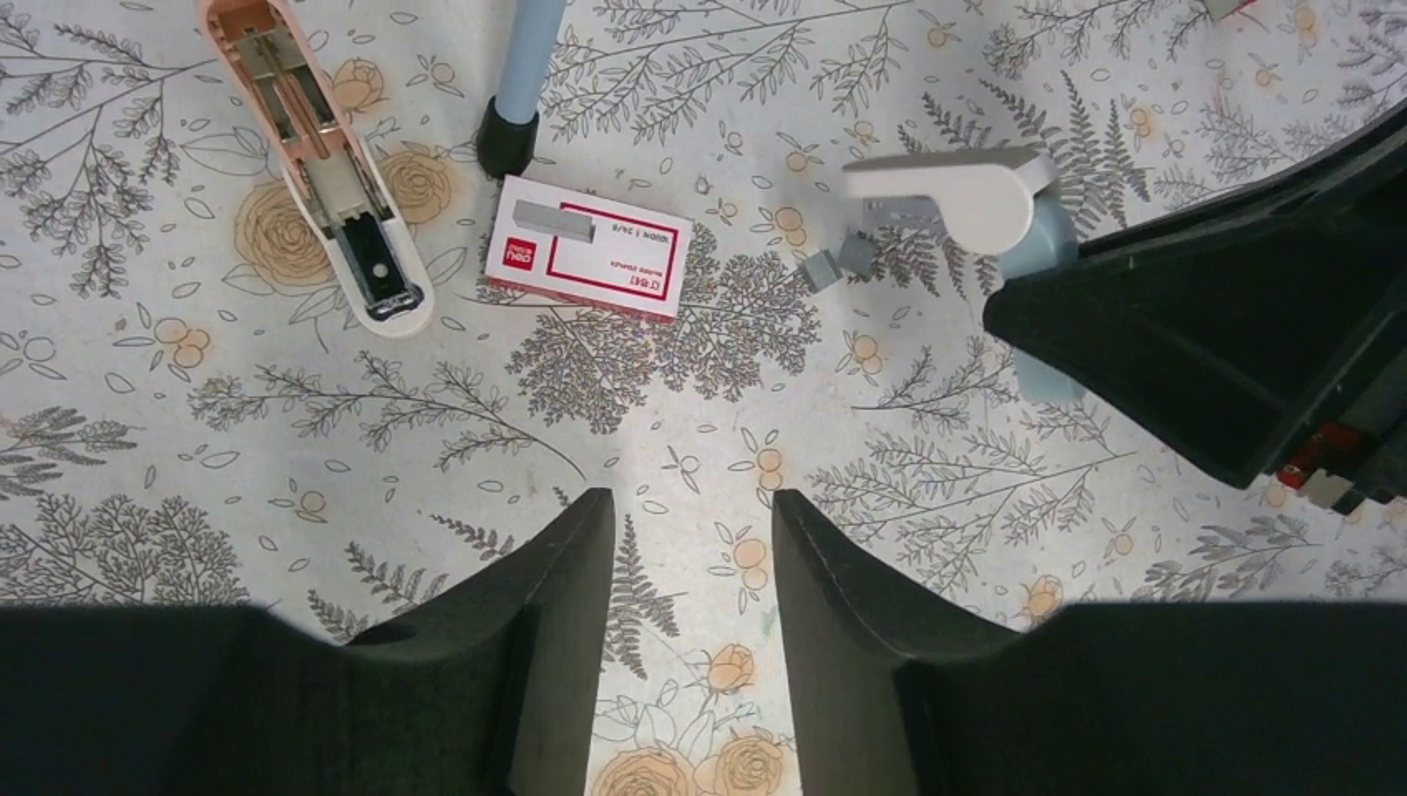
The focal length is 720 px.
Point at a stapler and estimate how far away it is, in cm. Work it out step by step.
Position in the image: (334, 181)
Edges: (284, 179), (359, 139)
Size in pixels = √((359 − 284)² + (179 − 139)²) = 85 px
Actual size ≈ 2.6 cm
Depth = focal length × actual size / size in pixels = 720 × 2.6 / 85 = 22.0 cm
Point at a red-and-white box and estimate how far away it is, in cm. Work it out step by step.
Position in the image: (618, 272)
Edges: (495, 228), (682, 271)
Size in pixels = √((682 − 495)² + (271 − 228)²) = 192 px
Actual size ≈ 6.6 cm
Depth = focal length × actual size / size in pixels = 720 × 6.6 / 192 = 24.8 cm
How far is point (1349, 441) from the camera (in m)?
0.16
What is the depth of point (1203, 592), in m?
0.32
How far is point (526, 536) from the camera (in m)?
0.26
